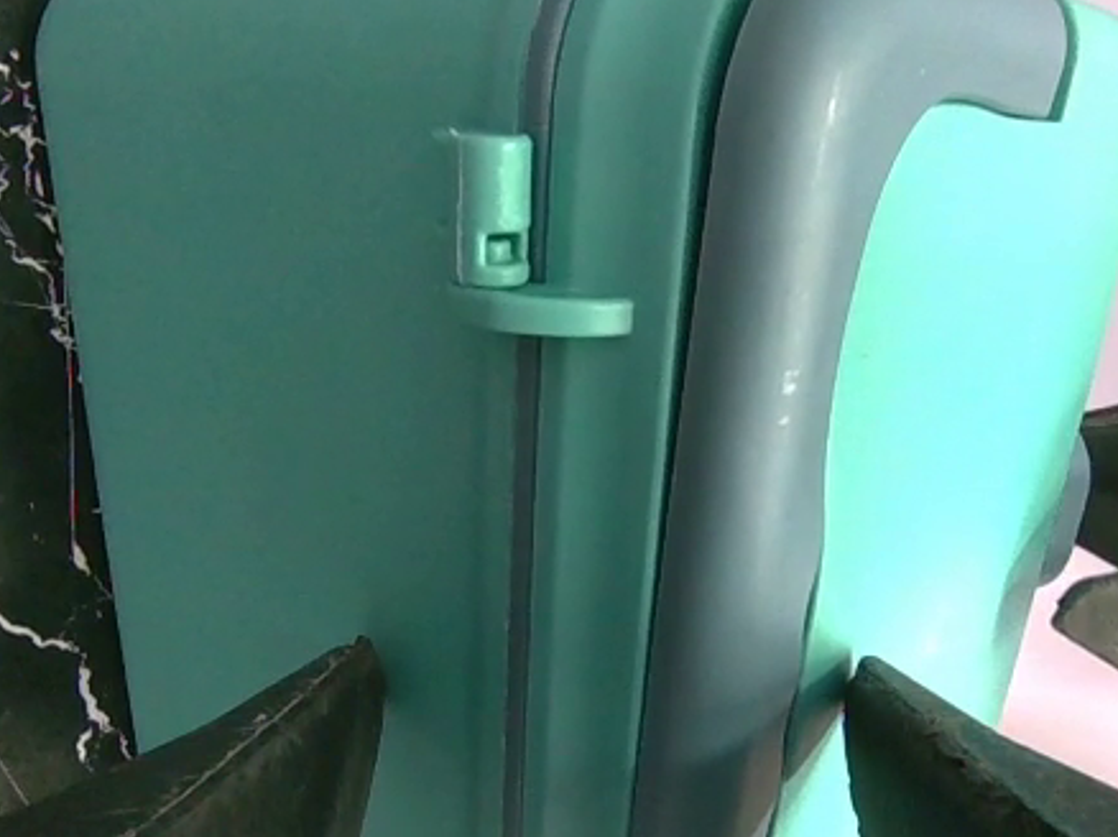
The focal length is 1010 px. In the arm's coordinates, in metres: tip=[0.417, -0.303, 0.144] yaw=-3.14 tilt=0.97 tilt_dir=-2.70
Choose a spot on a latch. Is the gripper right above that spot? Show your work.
Latch: pixel (496, 289)
Going straight down, the gripper lands at: (605, 665)
Offset right in the picture ~ -0.021 m
Offset up in the picture ~ 0.061 m
Picture right, in the arm's axes = (cos(yaw), sin(yaw)) = (cos(-3.14), sin(-3.14)) = (-1.000, -0.002)
Picture up, in the arm's axes = (-sin(yaw), cos(yaw)) = (0.002, -1.000)
Move = offset right * picture right + offset up * picture up = -0.021 * (-1.000, -0.002) + 0.061 * (0.002, -1.000) = (0.021, -0.061) m
Goal = tip + move = (0.417, -0.303) + (0.021, -0.061) = (0.438, -0.364) m
Length of the move = sqrt(0.021**2 + (-0.061)**2) = 0.065 m
Lined up (within 0.02 m)? 0.065 >= 0.02, so no
